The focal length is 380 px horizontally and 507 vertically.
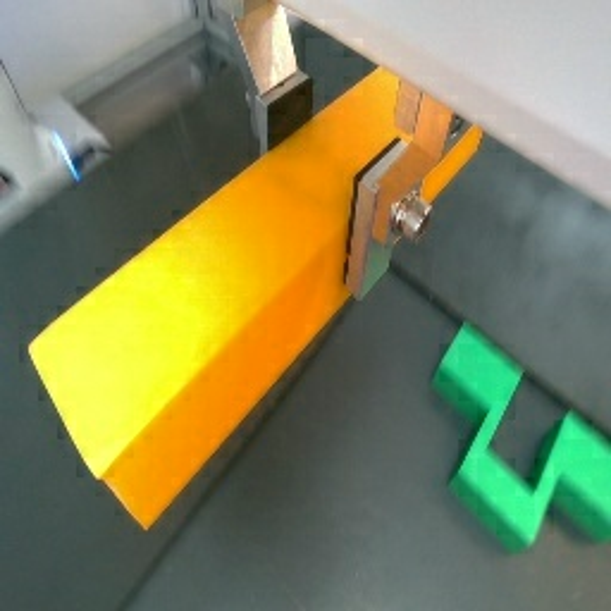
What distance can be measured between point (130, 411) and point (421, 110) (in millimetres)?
99

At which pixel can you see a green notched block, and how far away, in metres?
(500, 495), 0.288 metres

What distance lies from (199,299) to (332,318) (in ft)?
0.964

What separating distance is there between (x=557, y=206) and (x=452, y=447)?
0.644 feet

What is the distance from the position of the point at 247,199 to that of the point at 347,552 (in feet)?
0.809

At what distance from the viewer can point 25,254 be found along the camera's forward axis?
17.00 inches

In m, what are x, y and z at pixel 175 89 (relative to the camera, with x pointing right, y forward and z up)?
(-0.197, 0.595, 0.263)

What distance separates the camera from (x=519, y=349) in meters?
0.371

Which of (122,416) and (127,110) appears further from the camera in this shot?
(127,110)

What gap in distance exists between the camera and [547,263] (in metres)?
0.354

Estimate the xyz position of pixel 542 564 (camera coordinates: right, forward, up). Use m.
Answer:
(0.195, 0.294, -0.153)

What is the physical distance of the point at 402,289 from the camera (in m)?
0.417

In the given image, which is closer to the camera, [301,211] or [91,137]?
[301,211]

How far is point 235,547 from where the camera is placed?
29.8cm

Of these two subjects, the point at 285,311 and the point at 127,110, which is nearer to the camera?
the point at 285,311

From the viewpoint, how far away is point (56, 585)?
0.907 ft

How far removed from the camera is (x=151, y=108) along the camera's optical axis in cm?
57.0

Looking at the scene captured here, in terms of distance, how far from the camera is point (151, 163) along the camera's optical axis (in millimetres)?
507
